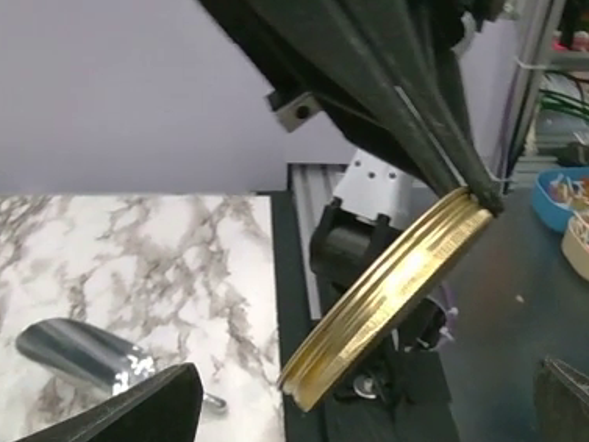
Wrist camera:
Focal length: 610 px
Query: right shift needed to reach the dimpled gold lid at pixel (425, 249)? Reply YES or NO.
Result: YES.
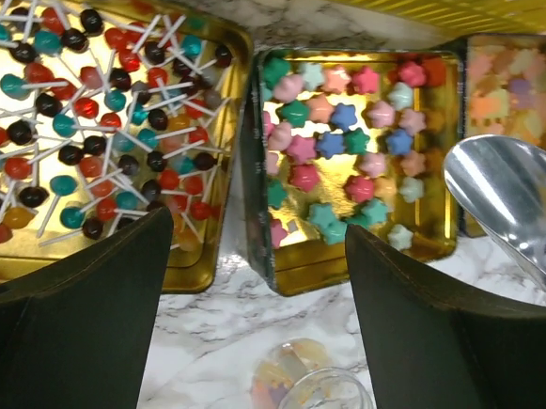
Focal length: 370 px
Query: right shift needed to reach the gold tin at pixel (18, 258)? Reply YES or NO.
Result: NO.
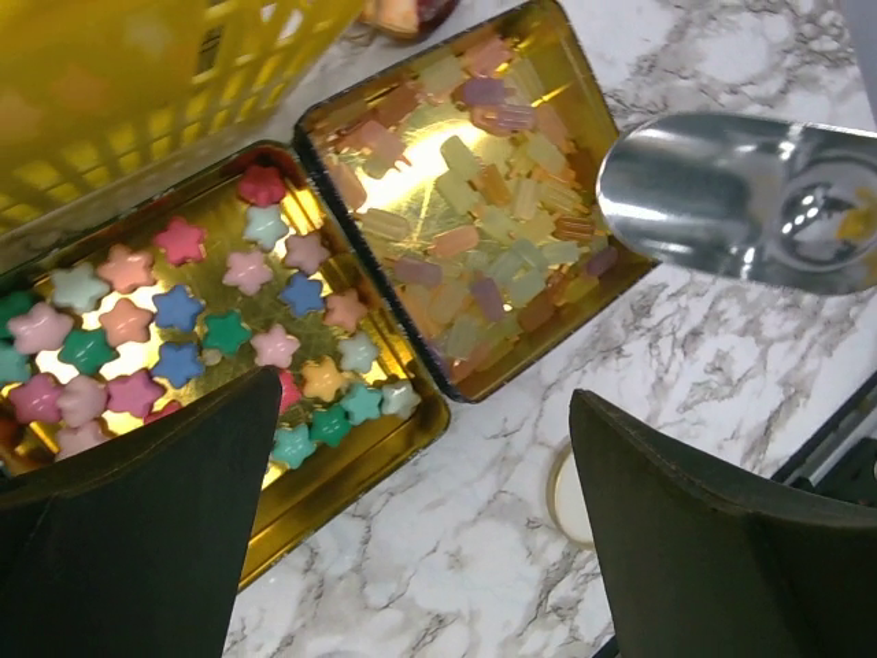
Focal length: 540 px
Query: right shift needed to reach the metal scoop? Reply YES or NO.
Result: YES.
